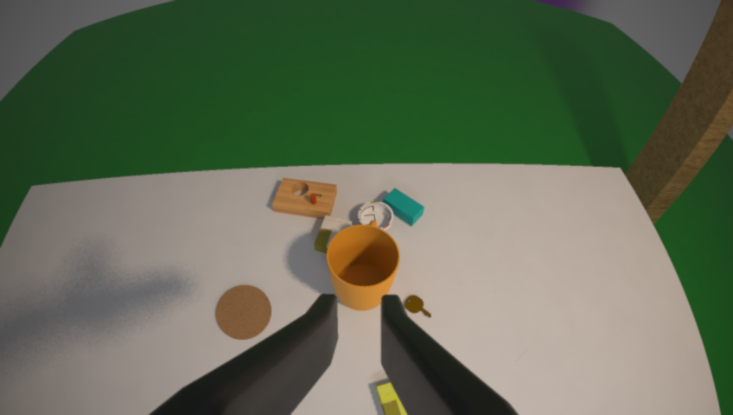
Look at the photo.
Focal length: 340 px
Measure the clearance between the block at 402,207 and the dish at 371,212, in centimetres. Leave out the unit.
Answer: 0.5
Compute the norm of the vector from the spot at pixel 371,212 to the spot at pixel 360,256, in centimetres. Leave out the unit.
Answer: 10.1
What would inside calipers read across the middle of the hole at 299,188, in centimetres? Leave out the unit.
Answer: 3.2
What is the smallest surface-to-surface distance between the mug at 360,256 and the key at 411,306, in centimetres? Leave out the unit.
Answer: 2.9
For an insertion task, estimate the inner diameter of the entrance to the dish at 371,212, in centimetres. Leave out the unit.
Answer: 5.3
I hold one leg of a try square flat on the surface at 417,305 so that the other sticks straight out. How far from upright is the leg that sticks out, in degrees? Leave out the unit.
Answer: 1
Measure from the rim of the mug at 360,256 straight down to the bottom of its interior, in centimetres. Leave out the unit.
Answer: 9.4
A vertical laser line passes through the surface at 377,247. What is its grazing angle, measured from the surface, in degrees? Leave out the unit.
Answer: 4
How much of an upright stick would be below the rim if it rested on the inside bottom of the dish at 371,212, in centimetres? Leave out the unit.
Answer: 1.8
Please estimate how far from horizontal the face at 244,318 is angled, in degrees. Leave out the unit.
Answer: 0
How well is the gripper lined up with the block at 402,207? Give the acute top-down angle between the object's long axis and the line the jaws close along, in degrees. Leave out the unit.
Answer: 39
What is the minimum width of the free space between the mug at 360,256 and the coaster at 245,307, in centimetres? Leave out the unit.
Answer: 9.8
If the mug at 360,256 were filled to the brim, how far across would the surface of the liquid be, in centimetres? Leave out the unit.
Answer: 8.9
